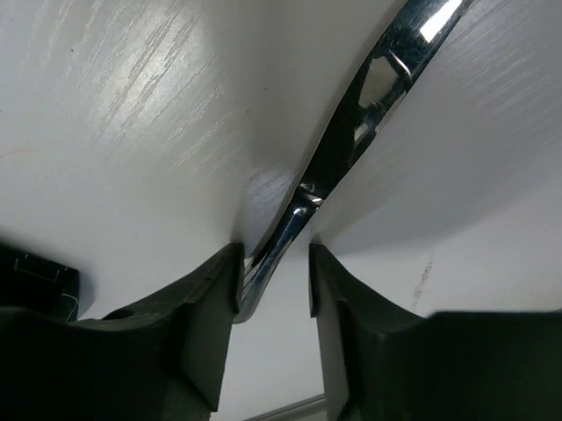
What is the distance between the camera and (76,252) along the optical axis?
151 mm

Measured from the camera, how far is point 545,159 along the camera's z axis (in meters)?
0.12

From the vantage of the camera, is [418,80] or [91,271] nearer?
[418,80]

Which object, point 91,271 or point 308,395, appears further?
point 308,395

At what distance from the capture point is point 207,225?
14.0 cm

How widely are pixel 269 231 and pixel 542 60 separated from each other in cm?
10.4

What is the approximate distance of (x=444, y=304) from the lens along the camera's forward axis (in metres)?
0.18

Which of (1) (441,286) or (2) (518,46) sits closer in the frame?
(2) (518,46)

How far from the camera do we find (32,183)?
12.6 centimetres

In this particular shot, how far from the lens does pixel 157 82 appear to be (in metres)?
0.10

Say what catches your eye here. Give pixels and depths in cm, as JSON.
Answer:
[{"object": "thin metal utensil", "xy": [373, 96], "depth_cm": 10.1}]

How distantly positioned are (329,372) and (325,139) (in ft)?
0.22

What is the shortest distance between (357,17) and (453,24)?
0.97 inches

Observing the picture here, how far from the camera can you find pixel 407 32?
3.50 inches

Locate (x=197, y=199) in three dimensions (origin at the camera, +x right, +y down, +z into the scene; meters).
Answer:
(-0.035, -0.003, 0.130)

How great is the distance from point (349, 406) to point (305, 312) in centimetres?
11.4

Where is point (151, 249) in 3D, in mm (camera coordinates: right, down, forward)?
(-60, 18, 150)

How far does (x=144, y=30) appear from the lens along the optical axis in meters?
0.09
